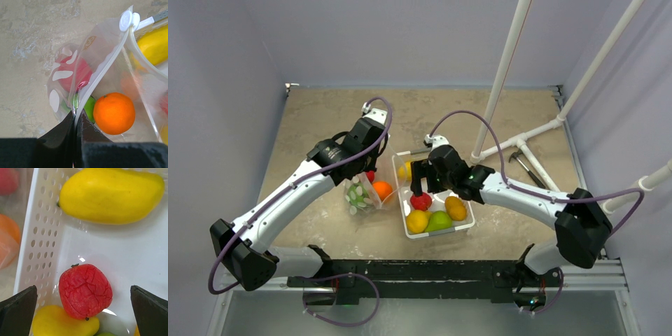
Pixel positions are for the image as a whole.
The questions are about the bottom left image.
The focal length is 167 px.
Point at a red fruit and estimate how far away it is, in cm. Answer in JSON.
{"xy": [85, 290], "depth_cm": 18.4}
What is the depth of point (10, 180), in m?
0.239
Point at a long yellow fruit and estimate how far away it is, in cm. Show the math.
Position in the image: (110, 194)
Endpoints: (60, 189), (159, 202)
Apparent size = √((159 − 60)² + (202 − 189)²) = 100 px
Actual size ≈ 11.2 cm
Distance from the camera = focal length × actual size ÷ apparent size = 167 × 11.2 ÷ 100 = 18.7 cm
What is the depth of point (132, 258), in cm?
22.5
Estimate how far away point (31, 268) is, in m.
0.199
